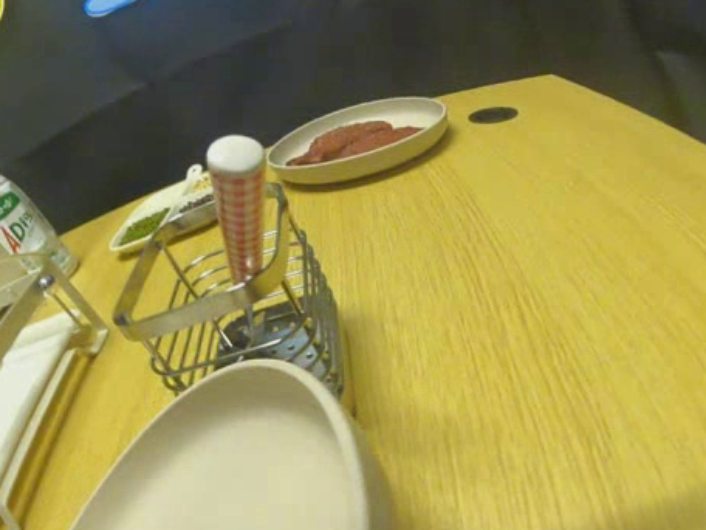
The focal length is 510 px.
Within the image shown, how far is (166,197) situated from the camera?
1.987 feet

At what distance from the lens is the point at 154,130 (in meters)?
0.776

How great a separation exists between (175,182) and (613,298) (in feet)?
2.447

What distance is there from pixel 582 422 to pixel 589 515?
0.154 ft

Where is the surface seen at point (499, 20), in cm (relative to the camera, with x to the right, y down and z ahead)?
(26.0, -48.9, 74.7)

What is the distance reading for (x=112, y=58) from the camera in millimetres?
704

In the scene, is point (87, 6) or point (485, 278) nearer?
point (485, 278)

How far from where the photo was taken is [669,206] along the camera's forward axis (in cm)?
30.8

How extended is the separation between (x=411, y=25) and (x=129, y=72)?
458mm

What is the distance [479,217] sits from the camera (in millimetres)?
363

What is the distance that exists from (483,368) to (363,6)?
2.427 ft

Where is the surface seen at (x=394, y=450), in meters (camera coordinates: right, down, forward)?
(0.019, 0.087, 0.197)

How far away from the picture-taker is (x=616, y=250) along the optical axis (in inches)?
10.99

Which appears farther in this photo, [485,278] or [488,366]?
[485,278]

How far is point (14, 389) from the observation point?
12.45 inches

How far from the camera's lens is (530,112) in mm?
564

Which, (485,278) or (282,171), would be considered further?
(282,171)

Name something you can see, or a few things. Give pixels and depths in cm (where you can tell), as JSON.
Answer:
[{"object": "plate", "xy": [237, 529], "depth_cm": 13.6}, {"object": "basket", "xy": [245, 321]}]
